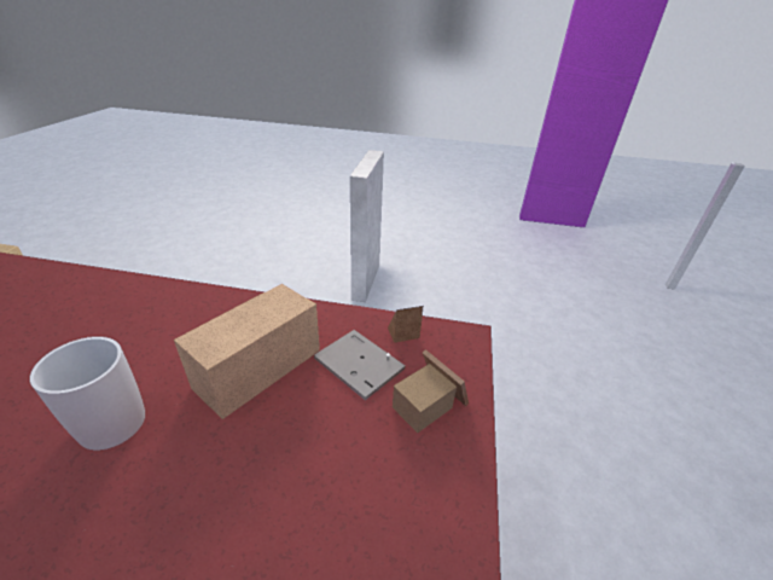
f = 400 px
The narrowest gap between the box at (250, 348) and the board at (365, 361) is 0.8 cm.
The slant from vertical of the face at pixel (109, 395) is 1°.
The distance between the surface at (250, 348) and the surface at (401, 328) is 31.0 cm.
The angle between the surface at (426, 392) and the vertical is 90°.
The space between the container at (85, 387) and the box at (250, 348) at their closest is 7.2 cm.
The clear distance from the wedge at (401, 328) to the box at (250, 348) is 15.7 cm.
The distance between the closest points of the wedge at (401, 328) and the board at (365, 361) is 4.0 cm.
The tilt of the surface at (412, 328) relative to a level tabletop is 90°.
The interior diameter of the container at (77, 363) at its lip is 10.4 cm.
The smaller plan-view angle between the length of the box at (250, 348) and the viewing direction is 38°.
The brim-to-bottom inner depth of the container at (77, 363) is 14.2 cm.
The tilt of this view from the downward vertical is 54°.
